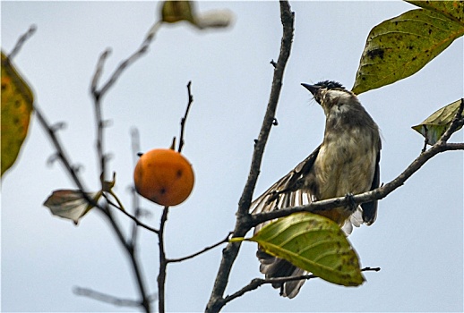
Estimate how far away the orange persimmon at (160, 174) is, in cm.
627.0
